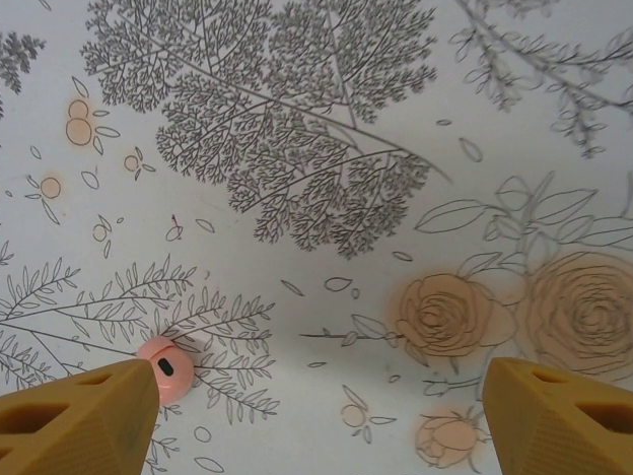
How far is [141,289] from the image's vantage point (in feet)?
0.472

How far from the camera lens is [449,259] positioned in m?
0.121

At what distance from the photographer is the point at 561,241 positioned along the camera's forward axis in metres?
0.114

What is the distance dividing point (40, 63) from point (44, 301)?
89 millimetres

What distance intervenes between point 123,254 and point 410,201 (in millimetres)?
103

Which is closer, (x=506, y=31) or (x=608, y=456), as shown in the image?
(x=608, y=456)

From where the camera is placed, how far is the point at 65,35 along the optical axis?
0.469 feet

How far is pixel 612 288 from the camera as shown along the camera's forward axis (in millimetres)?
112

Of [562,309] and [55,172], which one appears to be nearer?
[562,309]

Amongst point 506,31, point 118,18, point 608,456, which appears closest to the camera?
point 608,456

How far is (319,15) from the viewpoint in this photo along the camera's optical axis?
124 millimetres

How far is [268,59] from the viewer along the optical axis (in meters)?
0.128

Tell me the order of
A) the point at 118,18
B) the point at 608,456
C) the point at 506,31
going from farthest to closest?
the point at 118,18 > the point at 506,31 > the point at 608,456

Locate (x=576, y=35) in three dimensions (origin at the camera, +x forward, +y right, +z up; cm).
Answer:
(10.9, 7.2, 5.6)

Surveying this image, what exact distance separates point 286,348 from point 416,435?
0.050m

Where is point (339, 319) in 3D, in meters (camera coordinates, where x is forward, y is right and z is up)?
(0.130, 0.007, -0.026)

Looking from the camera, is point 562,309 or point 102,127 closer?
point 562,309

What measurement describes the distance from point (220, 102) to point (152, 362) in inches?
3.55

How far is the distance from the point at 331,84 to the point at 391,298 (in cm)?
7.0

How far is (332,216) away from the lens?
5.02 inches

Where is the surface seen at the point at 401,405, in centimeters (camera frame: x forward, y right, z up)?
(12.8, 2.7, -5.4)

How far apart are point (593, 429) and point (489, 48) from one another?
100 mm

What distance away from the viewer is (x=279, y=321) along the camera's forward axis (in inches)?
5.27
